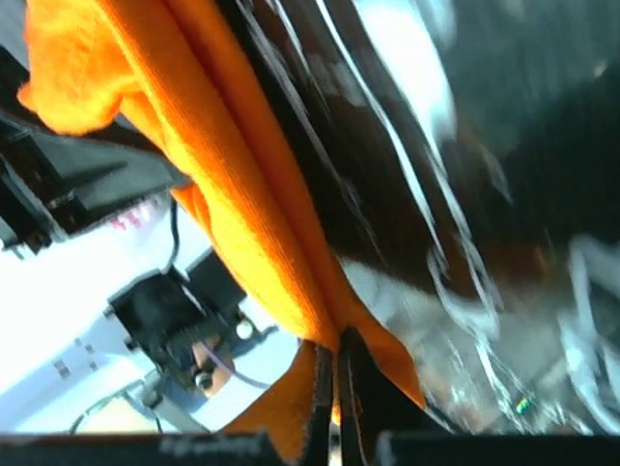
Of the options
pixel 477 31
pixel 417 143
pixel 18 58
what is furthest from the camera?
pixel 18 58

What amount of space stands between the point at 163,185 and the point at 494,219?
26.0 centimetres

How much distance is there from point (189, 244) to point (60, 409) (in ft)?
0.67

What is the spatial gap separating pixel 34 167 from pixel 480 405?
0.842ft

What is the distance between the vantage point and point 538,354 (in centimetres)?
10.7

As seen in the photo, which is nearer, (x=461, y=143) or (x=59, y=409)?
(x=461, y=143)

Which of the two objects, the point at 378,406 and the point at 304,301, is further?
the point at 304,301

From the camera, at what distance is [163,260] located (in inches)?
24.34

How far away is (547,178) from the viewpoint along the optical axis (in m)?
0.06

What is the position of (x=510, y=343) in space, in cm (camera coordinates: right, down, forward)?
(4.4, 2.4, 11.6)

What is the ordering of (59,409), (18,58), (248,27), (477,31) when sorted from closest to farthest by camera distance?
1. (477,31)
2. (248,27)
3. (18,58)
4. (59,409)

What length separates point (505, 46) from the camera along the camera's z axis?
0.05 m

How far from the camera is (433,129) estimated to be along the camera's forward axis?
0.07 m

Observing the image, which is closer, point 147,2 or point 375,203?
point 147,2

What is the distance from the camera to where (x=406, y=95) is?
0.07m

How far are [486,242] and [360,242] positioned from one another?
0.241 feet

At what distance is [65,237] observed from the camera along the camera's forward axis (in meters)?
0.32

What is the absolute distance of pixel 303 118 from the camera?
0.12 metres

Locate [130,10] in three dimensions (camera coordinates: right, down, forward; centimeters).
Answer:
(-3.2, -4.0, 10.2)

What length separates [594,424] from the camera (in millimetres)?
110

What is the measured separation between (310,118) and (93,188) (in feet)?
0.76

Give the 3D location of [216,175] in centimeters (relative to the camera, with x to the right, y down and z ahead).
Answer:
(-1.8, -1.1, 10.7)

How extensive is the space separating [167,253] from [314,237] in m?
0.52
